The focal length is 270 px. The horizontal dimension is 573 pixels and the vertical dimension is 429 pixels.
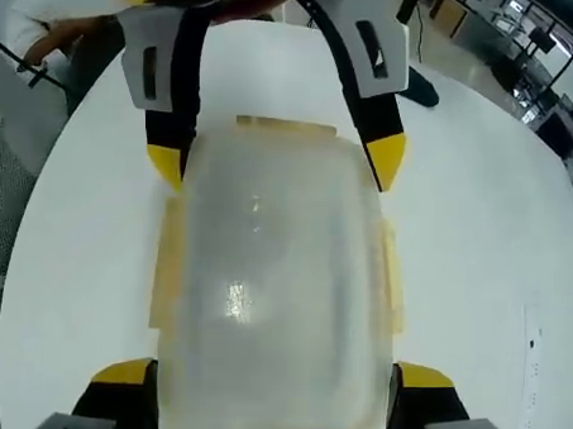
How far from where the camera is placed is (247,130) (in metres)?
0.18

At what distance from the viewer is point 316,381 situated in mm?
126

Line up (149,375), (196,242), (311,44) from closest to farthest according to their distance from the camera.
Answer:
1. (149,375)
2. (196,242)
3. (311,44)

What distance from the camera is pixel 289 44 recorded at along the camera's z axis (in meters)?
0.34

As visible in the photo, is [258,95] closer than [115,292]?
No

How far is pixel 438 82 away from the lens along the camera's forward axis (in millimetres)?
394

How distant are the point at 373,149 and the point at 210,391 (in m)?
0.15

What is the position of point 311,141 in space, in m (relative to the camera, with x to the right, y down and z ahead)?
(0.018, -0.052, 0.183)

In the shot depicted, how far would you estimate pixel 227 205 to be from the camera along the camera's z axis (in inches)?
6.48

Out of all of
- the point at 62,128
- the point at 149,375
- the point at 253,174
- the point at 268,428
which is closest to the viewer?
the point at 149,375

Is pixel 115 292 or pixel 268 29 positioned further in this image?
pixel 268 29

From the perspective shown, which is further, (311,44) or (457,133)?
(311,44)

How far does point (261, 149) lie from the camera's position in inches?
7.06

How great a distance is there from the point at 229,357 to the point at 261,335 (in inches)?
0.85

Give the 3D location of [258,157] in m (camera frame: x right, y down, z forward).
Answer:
(-0.019, -0.039, 0.178)

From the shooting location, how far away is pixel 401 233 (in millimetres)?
226

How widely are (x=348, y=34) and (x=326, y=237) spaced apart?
11.8cm

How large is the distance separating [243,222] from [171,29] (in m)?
0.12

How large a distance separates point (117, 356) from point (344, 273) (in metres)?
0.17

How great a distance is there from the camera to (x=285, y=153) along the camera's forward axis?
0.18 m

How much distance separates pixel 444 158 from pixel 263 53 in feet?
0.90

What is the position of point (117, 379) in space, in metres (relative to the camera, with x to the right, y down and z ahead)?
(-0.061, 0.059, 0.069)

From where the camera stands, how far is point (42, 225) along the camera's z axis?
0.17 metres
